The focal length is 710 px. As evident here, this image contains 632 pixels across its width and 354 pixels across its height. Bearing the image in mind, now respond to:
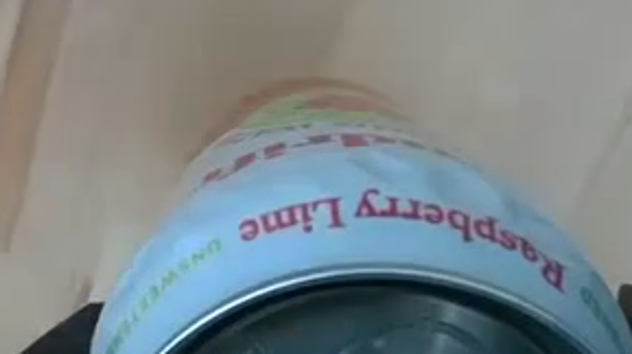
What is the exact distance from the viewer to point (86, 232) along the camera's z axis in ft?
0.704

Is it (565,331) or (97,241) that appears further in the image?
(97,241)

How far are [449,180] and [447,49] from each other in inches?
5.86

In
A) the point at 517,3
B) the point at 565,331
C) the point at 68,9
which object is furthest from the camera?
the point at 517,3

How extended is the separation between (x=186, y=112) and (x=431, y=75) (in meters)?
0.075

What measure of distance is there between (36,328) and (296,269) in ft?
0.583

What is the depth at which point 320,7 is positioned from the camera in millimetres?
213

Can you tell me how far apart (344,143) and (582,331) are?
33 millimetres

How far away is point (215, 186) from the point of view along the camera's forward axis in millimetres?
89

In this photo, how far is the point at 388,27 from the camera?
219 millimetres

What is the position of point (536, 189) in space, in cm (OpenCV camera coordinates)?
(6.9, 0.4, 24.0)

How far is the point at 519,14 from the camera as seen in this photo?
22.6cm

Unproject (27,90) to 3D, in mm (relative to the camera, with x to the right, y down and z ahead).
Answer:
(-86, -26, 202)

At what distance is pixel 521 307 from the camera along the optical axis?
72 millimetres

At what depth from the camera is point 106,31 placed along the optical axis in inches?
7.98

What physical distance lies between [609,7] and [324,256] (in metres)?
0.191

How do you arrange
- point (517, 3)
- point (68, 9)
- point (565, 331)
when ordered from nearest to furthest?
point (565, 331) → point (68, 9) → point (517, 3)

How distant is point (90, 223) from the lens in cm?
21.4

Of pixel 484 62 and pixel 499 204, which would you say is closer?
pixel 499 204

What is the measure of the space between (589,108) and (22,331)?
194 millimetres

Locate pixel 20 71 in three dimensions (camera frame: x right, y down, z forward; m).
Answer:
(-0.087, -0.032, 0.200)

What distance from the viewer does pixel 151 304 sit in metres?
0.075

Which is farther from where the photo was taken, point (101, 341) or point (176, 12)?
point (176, 12)
